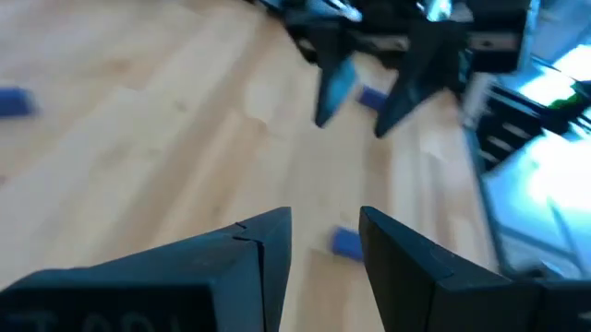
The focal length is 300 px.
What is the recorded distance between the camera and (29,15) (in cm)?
36.7

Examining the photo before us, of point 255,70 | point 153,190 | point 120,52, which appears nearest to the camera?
point 153,190

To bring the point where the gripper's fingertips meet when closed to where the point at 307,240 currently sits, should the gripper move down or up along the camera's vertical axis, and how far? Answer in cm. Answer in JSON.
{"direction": "down", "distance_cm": 5.2}

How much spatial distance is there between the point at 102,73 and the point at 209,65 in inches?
5.16

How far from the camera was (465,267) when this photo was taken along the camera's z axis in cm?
6.2

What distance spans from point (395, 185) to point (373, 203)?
0.05m

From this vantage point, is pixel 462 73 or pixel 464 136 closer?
pixel 462 73

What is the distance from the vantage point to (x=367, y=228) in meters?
0.09

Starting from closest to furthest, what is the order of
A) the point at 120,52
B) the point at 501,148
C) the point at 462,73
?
the point at 462,73 → the point at 120,52 → the point at 501,148

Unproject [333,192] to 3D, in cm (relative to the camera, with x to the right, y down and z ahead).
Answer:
(4.1, 2.7, 34.9)

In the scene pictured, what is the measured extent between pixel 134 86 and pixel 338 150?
10.31 inches

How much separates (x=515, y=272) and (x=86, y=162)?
46.2 centimetres

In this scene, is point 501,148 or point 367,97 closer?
point 367,97

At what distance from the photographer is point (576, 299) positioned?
0.04 m

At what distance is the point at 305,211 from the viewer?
0.32m

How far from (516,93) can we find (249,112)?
1.928ft

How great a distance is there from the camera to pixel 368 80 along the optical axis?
1.733ft

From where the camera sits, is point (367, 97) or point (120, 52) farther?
point (367, 97)

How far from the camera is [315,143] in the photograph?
1.279ft

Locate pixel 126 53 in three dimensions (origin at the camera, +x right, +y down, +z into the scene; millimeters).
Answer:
(-221, -150, 381)

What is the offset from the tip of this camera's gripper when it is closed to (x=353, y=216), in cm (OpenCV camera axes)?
(5.1, 3.4, 22.7)

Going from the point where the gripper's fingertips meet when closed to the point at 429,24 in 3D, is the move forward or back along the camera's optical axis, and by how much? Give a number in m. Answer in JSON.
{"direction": "forward", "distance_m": 0.085}

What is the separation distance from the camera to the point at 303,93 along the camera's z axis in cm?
44.6

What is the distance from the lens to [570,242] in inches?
70.87

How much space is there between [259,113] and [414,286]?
0.35 m

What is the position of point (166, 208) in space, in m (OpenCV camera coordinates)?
(-0.121, 0.036, 0.275)

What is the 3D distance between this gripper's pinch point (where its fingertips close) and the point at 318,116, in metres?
0.14
